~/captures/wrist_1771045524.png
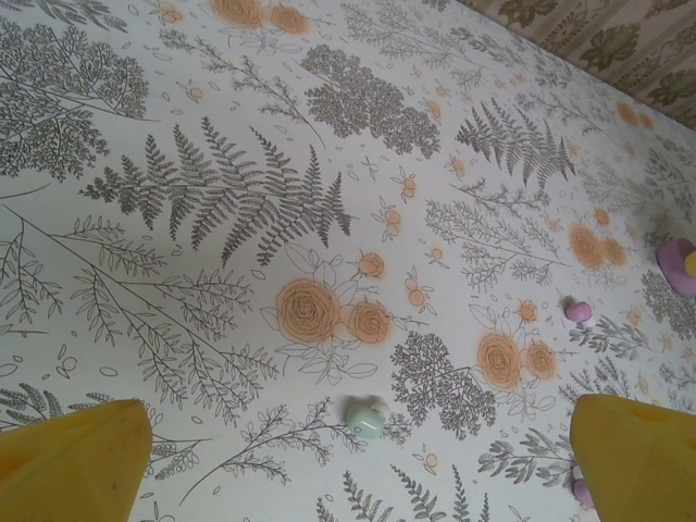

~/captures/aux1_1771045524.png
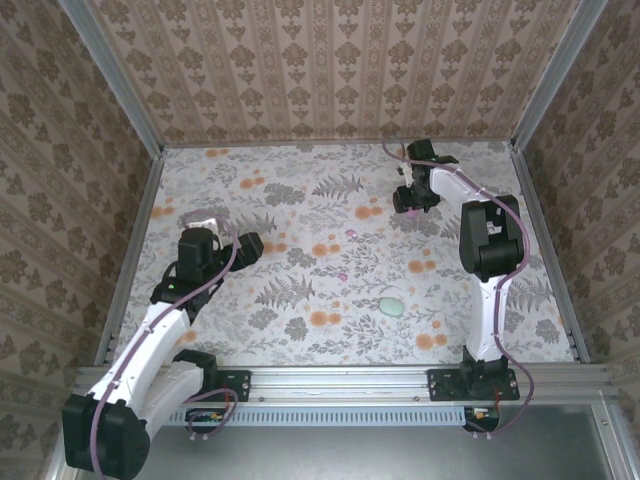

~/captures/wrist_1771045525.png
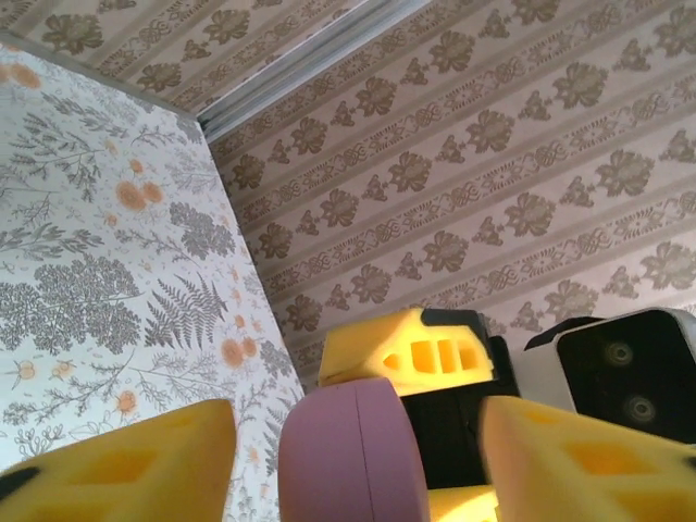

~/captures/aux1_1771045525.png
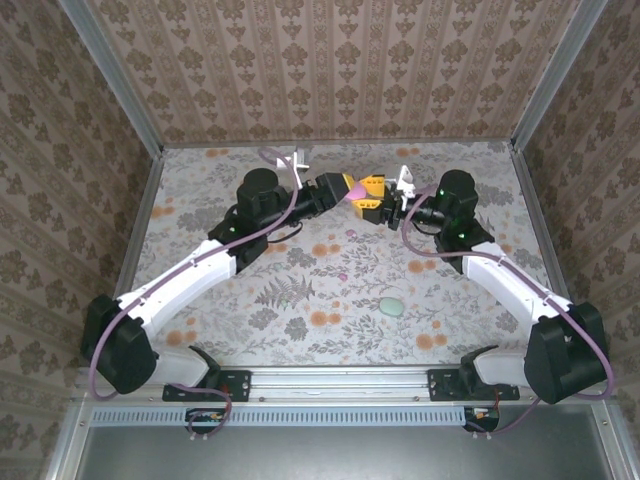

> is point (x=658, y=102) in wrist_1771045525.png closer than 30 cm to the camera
no
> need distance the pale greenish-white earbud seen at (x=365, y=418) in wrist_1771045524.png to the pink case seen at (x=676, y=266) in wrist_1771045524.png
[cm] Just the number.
39.5
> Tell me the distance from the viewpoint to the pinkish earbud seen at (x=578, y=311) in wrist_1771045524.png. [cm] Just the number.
34.7
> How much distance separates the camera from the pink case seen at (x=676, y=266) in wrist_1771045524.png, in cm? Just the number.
43.5
